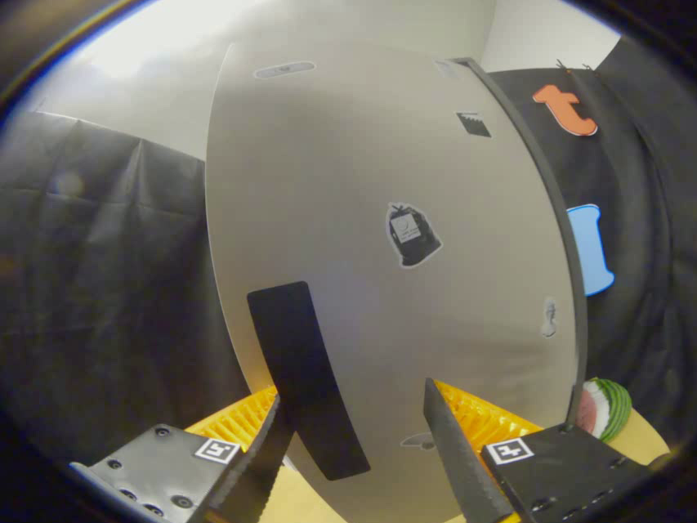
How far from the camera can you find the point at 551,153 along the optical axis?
57.4cm

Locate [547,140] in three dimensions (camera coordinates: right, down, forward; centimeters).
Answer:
(59.5, -45.2, 57.4)

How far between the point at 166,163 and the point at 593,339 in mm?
1559

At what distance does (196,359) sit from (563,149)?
1358mm

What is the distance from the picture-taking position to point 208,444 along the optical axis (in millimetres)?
65

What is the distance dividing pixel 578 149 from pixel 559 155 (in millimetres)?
85

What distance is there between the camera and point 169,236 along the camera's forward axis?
28.04 inches

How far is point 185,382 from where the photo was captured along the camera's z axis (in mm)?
617

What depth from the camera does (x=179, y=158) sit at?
0.78 m

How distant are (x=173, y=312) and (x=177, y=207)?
0.39 meters

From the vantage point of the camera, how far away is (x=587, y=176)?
517 millimetres

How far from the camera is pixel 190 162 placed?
0.83 m

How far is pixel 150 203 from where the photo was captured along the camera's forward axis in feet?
2.12

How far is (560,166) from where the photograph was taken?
564 millimetres

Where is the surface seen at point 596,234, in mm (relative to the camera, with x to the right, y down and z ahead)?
(707, -107, 522)

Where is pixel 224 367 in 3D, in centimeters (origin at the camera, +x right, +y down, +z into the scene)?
(-42.6, 39.4, 76.3)
